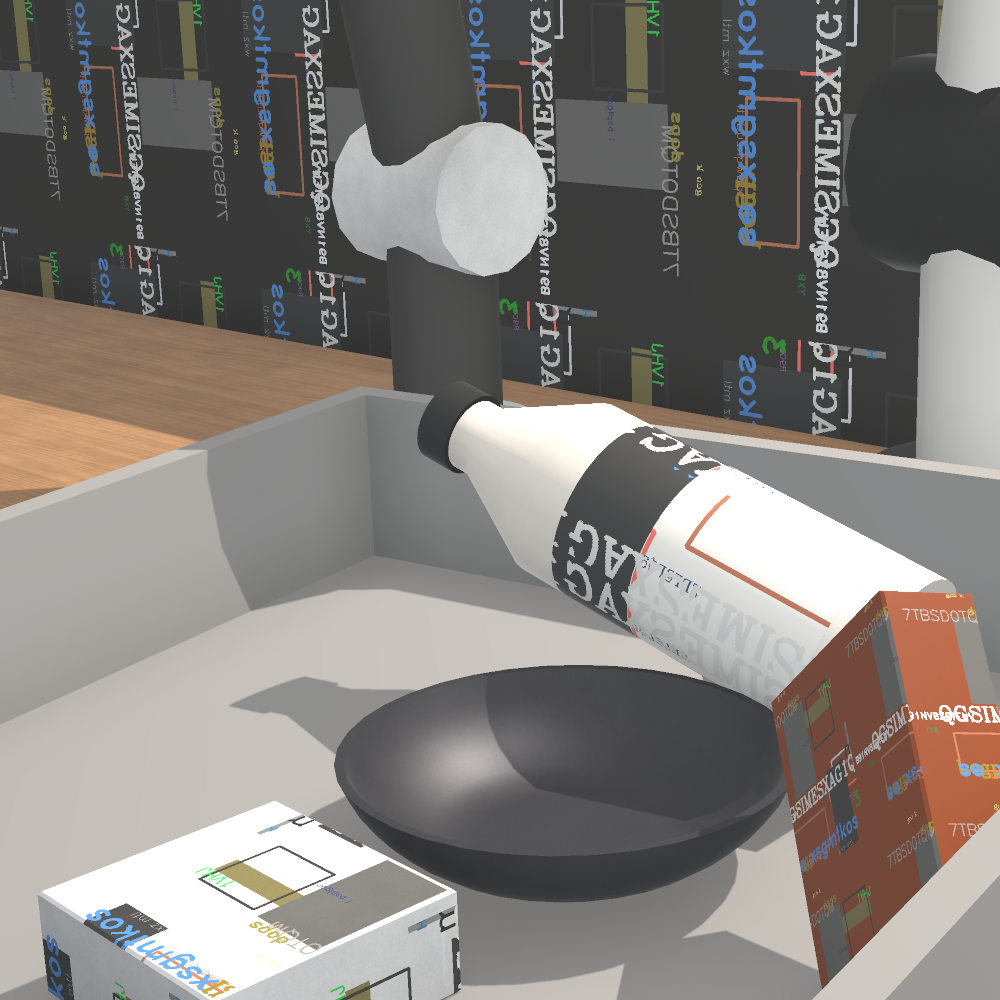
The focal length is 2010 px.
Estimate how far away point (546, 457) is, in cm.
65.4
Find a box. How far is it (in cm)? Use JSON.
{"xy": [252, 920], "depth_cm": 50.2}
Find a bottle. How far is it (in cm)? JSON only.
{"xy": [665, 536], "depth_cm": 62.8}
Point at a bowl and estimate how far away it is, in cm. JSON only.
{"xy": [565, 779], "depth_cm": 63.4}
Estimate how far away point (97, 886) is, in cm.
52.3
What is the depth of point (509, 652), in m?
0.757
